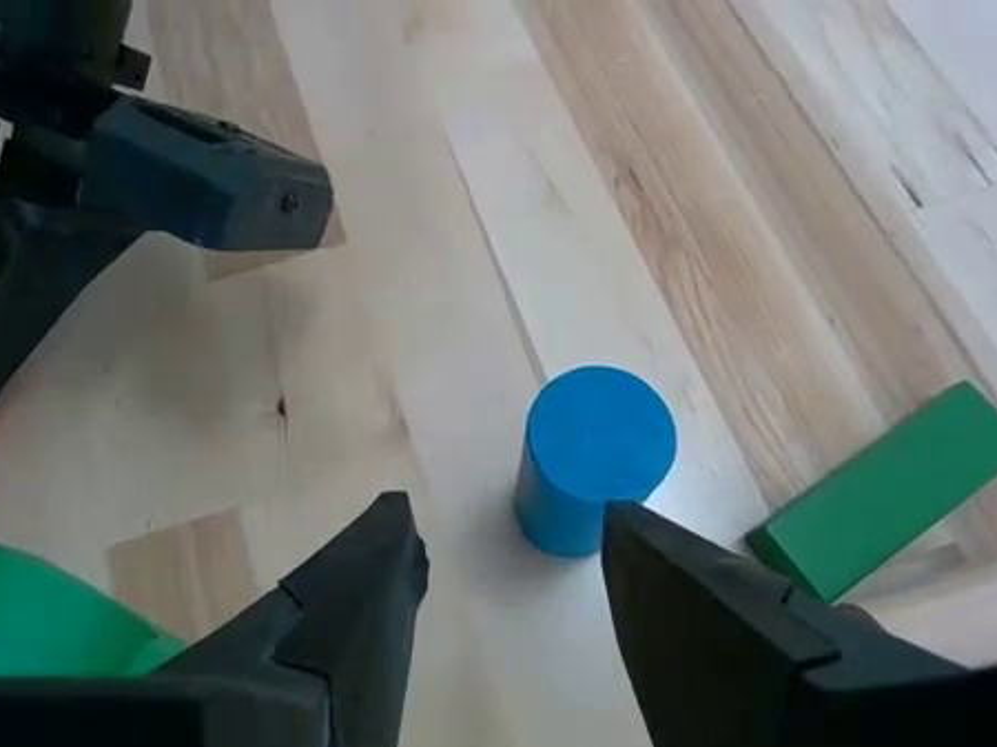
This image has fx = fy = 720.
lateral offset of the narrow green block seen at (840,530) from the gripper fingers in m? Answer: right: 0.087 m
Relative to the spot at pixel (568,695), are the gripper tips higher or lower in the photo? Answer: higher
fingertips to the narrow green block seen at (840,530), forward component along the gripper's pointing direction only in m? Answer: 0.062 m
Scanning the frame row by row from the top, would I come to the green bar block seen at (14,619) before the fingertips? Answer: no
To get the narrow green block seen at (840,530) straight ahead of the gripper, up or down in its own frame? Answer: down
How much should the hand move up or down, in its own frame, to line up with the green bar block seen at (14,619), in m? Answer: down: 0.055 m
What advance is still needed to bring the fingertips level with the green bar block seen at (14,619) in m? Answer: 0.049 m
